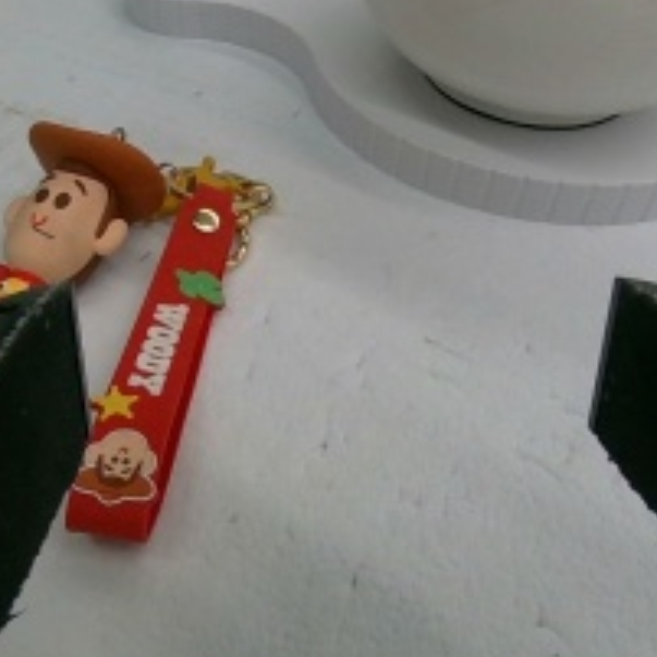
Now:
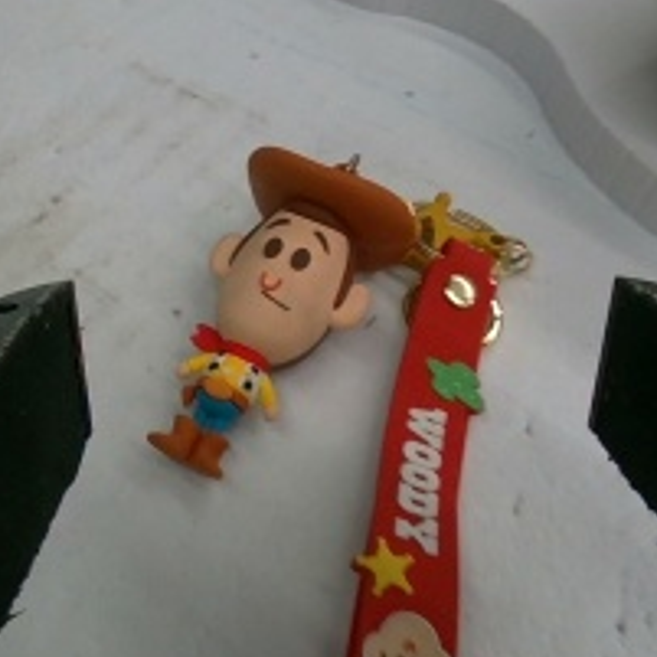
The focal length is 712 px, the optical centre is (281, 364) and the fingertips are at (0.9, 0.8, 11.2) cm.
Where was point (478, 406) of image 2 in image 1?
[219, 303]
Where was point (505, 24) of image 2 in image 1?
[276, 34]
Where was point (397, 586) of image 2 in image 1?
[121, 415]
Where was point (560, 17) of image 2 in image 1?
[317, 24]
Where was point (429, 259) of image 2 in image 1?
[186, 201]
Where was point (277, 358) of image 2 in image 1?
[52, 278]
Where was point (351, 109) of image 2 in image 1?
[148, 109]
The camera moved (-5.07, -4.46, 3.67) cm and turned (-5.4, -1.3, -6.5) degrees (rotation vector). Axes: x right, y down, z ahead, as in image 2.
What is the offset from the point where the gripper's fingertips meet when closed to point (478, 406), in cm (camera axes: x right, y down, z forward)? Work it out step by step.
Match in image 1: (219, 303)
Lens distortion: small
With the camera's turn undone = (219, 303) rotated by (5.4, 1.3, 6.5) degrees = (246, 229)
Parallax in x = 246 − 478 = -232 px
Pixels from centre = 246 − 281 = -35 px
Depth = (focal length × move right − pixels from centre × move ahead) / parallax = (712 × (-5.07) − (-35) × 3.67) / (-232) = (-3609.84 − (-128.45)) / (-232) = -3481.39 / (-232) = 15.0 cm
Right of the camera = (x − centre x) × depth / focal length = (478 − 281) × 15.0 / 712 = 4.2 cm
Down from the camera = (y − centre y) × depth / focal length = (406 − 364) × 15.0 / 712 = 0.9 cm
From the fingertips = (right, down, depth) − fingertips = (4.2, 0.9, 15.0) − (0.9, 0.8, 11.2) = (3.3, 0.1, 3.8) cm
Would closing now pinch that exact spot? no
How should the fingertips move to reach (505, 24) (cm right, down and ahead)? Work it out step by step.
Match in image 1: (276, 34)
Lens distortion: small
With the camera's turn undone = (276, 34) rotated by (5.4, 1.3, 6.5) degrees = (336, -49)
Parallax in x = 336 − 505 = -169 px
Pixels from centre = 336 − 281 = 55 px
Depth = (focal length × move right − pixels from centre × move ahead) / parallax = (712 × (-5.07) − 55 × 3.67) / (-169) = (-3609.84 − 201.85) / (-169) = -3811.69 / (-169) = 22.6 cm
Right of the camera = (x − centre x) × depth / focal length = (505 − 281) × 22.6 / 712 = 7.1 cm
Down from the camera = (y − centre y) × depth / focal length = (24 − 364) × 22.6 / 712 = -10.8 cm
From the fingertips = (right, down, depth) − fingertips = (7.1, -10.8, 22.6) − (0.9, 0.8, 11.2) = (6.2, -11.6, 11.4) cm
Would closing now pinch that exact spot? no
